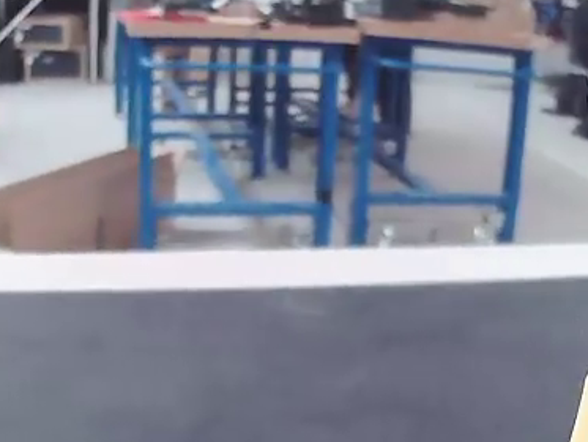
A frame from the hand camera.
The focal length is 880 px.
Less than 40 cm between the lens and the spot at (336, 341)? No.
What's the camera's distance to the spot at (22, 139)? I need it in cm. About 472.9 cm.
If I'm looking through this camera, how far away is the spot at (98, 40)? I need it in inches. About 259.9 in.
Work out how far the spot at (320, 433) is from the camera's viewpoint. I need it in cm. About 71.3 cm.
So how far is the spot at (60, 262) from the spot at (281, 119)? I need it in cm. About 311.3 cm.
